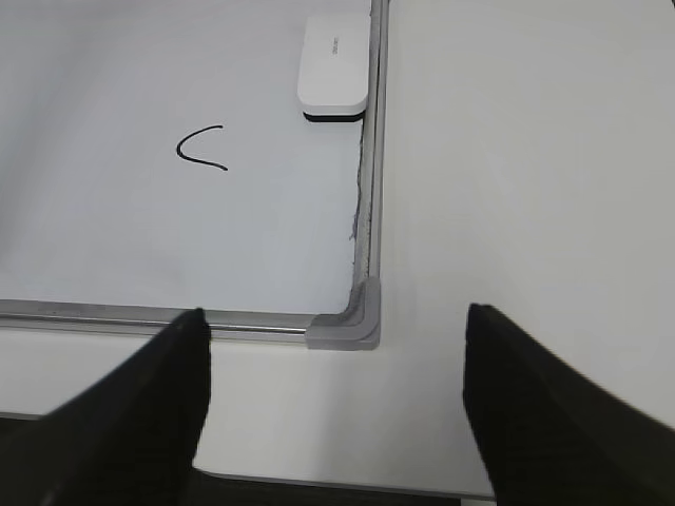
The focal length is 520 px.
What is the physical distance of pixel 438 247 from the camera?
1.257 feet

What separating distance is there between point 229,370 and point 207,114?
0.244 m

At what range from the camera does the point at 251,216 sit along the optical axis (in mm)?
401

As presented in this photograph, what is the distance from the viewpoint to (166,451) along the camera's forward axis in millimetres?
93

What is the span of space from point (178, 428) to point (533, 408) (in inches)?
2.52

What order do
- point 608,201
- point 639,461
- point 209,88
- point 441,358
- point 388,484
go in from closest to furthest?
point 639,461 < point 388,484 < point 441,358 < point 608,201 < point 209,88

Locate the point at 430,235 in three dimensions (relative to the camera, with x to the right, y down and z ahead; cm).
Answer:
(6.9, 0.2, 39.0)

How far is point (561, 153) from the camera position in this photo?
428mm

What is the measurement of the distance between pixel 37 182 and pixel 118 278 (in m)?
0.134

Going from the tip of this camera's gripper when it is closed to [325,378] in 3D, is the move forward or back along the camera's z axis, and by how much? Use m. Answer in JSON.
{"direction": "forward", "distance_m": 0.210}

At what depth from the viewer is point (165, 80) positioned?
0.503m

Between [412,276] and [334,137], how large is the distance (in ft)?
0.483

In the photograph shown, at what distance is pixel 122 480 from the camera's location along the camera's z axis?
74 mm

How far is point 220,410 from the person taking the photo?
0.324 m

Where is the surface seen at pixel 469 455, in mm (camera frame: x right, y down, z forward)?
(75, 128, 300)

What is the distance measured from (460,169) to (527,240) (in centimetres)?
8.3

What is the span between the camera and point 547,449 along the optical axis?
0.079 metres

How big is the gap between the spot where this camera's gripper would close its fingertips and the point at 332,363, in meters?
0.224

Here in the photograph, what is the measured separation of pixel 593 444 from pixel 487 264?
0.312 meters

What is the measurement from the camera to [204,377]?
0.114 metres

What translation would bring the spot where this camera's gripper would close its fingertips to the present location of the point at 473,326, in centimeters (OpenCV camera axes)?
(3.0, -0.5, -0.9)

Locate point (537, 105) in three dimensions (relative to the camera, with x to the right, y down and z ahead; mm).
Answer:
(175, -113, 461)

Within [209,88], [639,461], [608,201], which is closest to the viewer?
[639,461]

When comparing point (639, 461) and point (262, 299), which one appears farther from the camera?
point (262, 299)

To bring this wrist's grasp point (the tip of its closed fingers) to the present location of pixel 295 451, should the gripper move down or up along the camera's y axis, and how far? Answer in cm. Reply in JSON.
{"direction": "down", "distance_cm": 10.4}

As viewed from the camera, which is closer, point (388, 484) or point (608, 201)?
point (388, 484)
